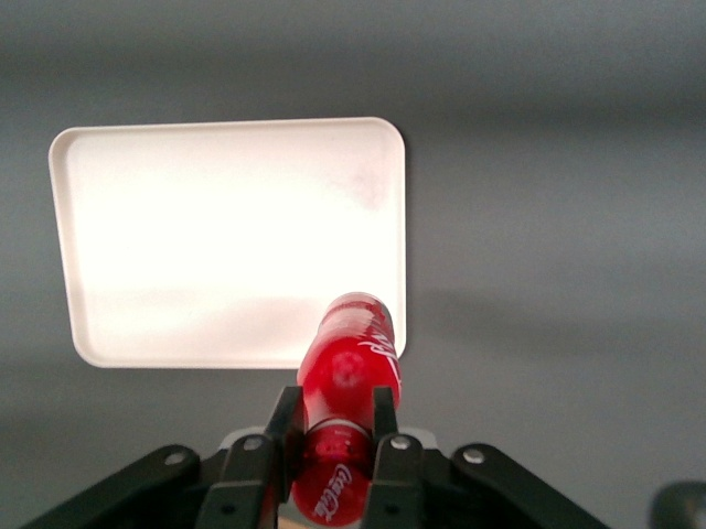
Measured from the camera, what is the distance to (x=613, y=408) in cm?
47.1

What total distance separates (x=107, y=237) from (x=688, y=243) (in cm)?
62.1

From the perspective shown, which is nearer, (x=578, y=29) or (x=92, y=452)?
(x=578, y=29)

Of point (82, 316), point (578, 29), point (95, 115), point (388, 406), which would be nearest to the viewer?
point (388, 406)

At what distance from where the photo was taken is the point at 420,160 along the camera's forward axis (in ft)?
1.435

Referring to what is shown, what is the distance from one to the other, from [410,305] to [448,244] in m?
0.078

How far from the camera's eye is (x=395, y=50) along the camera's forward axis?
0.422m

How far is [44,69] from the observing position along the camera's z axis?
0.440m

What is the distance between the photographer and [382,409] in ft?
0.431

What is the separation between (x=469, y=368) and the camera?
471 millimetres

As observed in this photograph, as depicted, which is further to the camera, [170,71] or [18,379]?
[18,379]

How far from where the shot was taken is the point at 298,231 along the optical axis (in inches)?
17.89

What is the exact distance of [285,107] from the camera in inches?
17.13

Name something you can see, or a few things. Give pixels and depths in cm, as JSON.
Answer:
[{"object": "coke bottle", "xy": [351, 365], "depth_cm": 18.5}]

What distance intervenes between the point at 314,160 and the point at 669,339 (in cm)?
42.6

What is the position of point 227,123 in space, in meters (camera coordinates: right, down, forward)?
(-0.135, -0.146, 0.438)

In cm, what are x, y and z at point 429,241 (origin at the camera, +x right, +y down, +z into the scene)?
(7.5, -2.4, 45.1)

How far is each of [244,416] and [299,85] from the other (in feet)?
1.217
